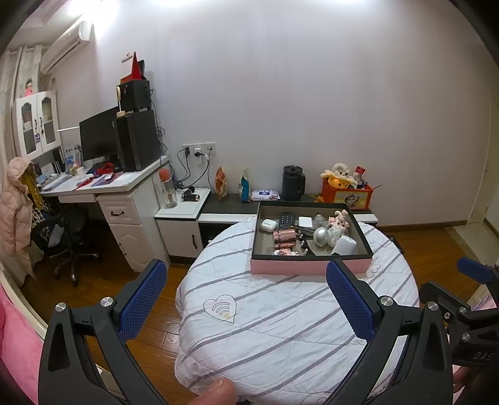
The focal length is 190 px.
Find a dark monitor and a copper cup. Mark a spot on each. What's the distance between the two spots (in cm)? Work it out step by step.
Dark monitor: pixel (97, 128), depth ≈ 110.0 cm
Copper cup: pixel (284, 238), depth ≈ 43.7 cm
Gap across the image ≈ 142.6 cm
Depth gap = 110.0 - 43.7 = 66.3 cm
Distance = √(gap across the image² + depth gap²) = √(142.6² + 66.3²) = 157.3 cm
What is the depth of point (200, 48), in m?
0.938
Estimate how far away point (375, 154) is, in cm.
118.5
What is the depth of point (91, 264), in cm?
128.1
